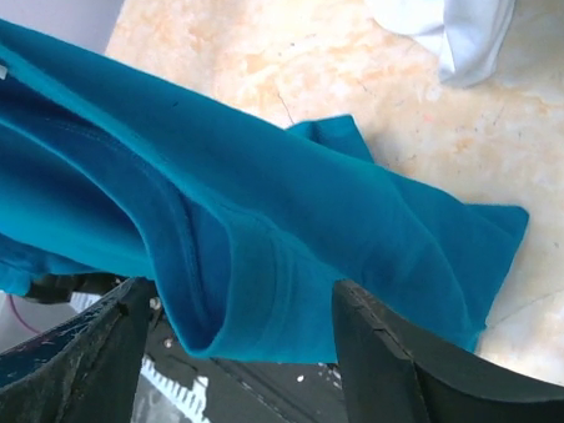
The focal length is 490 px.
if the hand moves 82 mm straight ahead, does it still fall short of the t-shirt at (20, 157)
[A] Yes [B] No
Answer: [B]
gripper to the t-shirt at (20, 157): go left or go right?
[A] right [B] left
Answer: [B]
